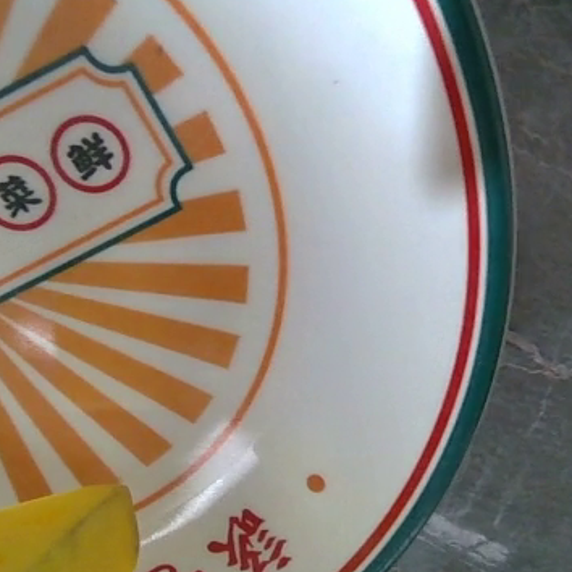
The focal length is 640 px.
<question>From the jaws, how far left or right is the plate seen at (320, 222)? [m]</question>
<answer>0.005 m to the left</answer>
<question>Give me the depth of the plate seen at (320, 222).
(A) 0.195 m (B) 0.099 m</question>
<answer>(B) 0.099 m</answer>
